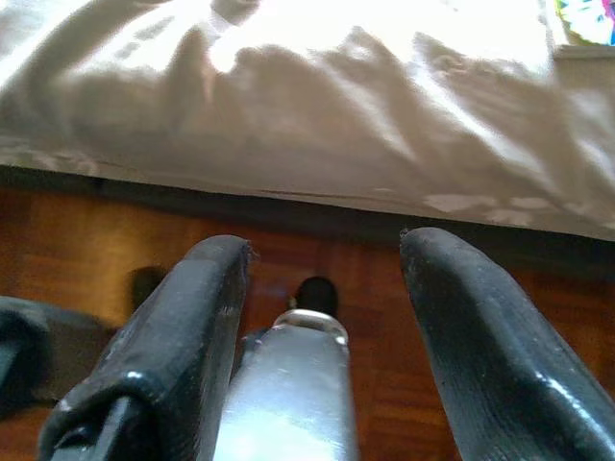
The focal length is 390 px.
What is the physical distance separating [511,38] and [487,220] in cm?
16.2

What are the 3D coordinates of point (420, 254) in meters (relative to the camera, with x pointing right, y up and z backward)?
(0.027, -0.007, -0.090)

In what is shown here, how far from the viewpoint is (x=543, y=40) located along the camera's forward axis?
0.238m

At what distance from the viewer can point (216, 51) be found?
24.6cm

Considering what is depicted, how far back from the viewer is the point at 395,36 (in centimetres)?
24.1

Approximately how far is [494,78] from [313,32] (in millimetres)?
120

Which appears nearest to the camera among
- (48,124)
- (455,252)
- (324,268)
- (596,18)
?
(455,252)

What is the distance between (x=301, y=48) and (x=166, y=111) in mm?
109

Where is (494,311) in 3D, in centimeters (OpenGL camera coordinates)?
(3.0, -1.4, -6.2)

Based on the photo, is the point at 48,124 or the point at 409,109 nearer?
the point at 409,109

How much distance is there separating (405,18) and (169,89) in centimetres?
16.3

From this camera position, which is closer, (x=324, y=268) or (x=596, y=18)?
(x=596, y=18)

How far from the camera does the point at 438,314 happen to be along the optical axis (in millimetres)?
79

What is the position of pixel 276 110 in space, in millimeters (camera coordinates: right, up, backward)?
(-21, 80, -271)

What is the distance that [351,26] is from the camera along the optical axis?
24.0 cm

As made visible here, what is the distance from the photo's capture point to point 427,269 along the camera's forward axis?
8.5 centimetres

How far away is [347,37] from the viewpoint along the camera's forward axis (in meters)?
0.241

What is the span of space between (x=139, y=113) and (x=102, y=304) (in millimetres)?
547

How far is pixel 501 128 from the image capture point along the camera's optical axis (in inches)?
10.40

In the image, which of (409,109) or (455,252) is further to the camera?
(409,109)

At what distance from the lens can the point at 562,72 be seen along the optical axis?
24.3 centimetres

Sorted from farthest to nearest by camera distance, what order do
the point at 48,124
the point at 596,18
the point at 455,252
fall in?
the point at 48,124, the point at 596,18, the point at 455,252

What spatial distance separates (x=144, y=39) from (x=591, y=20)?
28.0 cm
